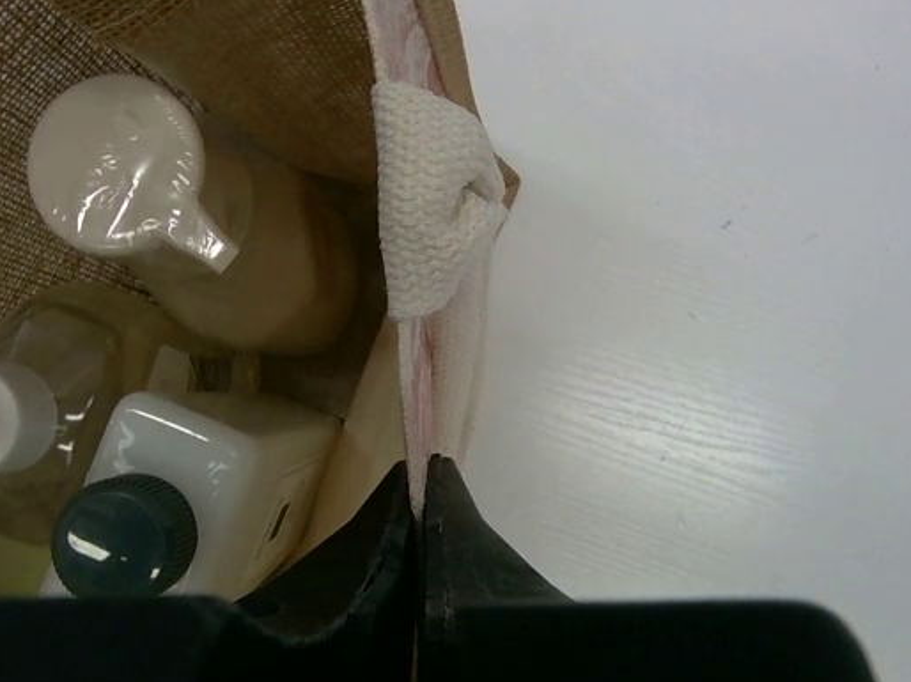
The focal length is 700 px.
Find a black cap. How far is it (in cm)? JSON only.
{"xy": [124, 539], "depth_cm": 18.0}
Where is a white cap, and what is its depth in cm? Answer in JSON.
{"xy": [117, 162], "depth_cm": 17.8}
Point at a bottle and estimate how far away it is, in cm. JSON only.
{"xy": [231, 238], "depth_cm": 19.7}
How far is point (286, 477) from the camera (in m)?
0.230
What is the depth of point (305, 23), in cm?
16.4
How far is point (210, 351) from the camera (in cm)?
24.8
